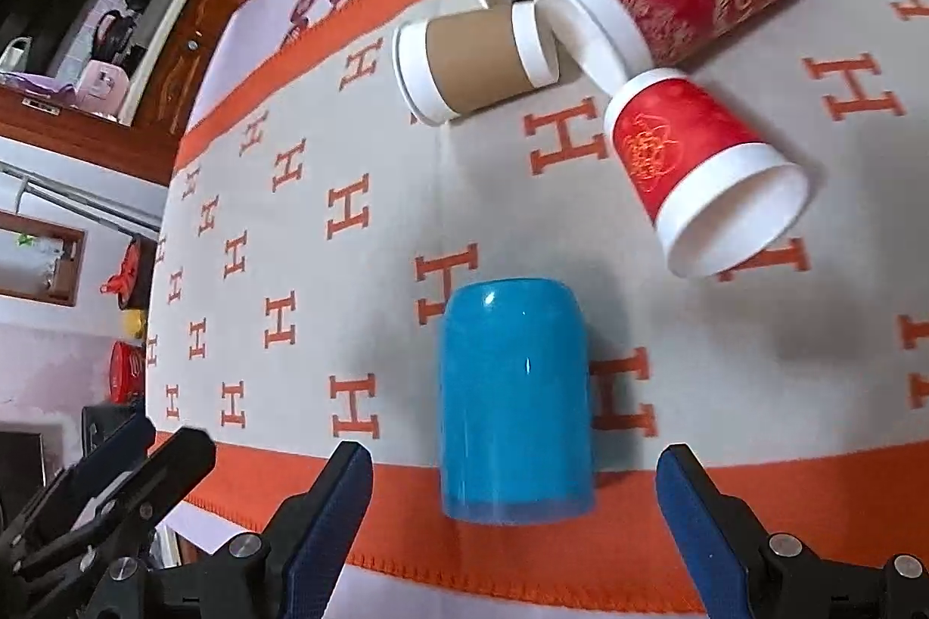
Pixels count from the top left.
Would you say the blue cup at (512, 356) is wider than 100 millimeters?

nope

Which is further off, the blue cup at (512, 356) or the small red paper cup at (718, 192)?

I think the blue cup.

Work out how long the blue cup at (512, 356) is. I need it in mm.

Around 107 millimeters long.

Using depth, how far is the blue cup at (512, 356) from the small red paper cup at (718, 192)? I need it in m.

The distance is about 0.107 meters.

